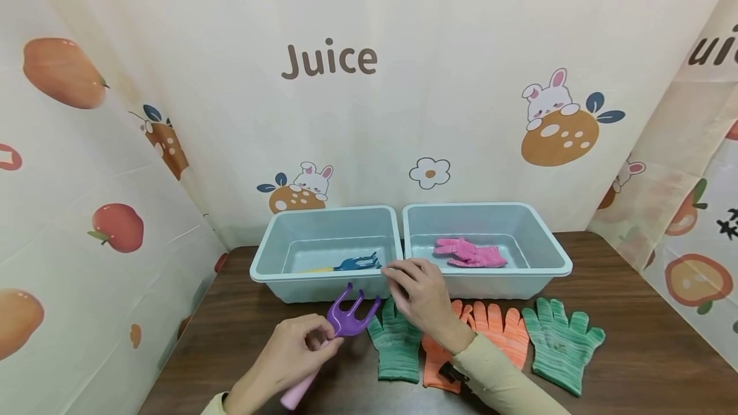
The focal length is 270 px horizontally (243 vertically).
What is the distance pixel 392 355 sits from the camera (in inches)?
19.25

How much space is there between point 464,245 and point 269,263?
461 millimetres

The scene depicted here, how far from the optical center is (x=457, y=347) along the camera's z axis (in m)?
0.396

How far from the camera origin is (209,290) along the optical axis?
0.640m

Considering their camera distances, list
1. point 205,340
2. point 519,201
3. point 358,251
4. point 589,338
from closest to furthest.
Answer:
1. point 589,338
2. point 205,340
3. point 519,201
4. point 358,251

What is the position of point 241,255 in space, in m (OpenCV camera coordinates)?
(-0.345, 0.143, 0.723)

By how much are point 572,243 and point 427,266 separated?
1.633 ft

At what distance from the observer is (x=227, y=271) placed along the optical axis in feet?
2.244

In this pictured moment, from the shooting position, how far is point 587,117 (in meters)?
0.494

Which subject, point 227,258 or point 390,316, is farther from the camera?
point 227,258

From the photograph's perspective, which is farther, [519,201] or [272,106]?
[519,201]

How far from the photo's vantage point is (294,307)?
1.968 feet

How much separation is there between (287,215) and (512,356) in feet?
1.813

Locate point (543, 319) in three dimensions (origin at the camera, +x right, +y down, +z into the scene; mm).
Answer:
(341, 242, 524)

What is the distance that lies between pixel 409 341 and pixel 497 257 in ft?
1.000

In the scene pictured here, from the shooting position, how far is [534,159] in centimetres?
56.5

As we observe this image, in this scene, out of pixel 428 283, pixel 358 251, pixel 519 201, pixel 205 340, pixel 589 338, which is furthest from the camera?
pixel 358 251

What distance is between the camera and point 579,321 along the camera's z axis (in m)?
0.517

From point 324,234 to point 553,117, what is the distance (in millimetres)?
565

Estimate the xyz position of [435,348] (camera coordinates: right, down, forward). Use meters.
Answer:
(0.123, 0.288, 0.493)

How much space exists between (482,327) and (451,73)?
517 mm

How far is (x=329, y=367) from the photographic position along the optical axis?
497mm

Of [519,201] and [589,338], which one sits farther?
[519,201]
